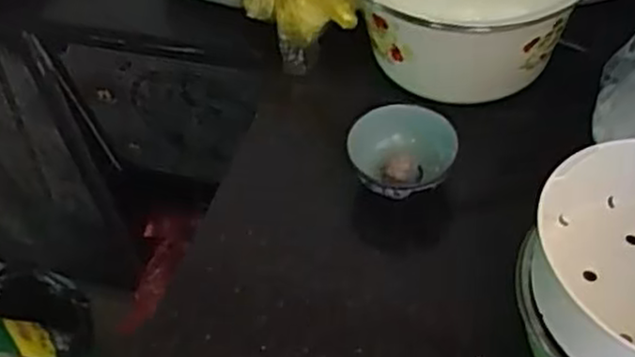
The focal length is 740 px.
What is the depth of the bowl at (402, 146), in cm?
72.7
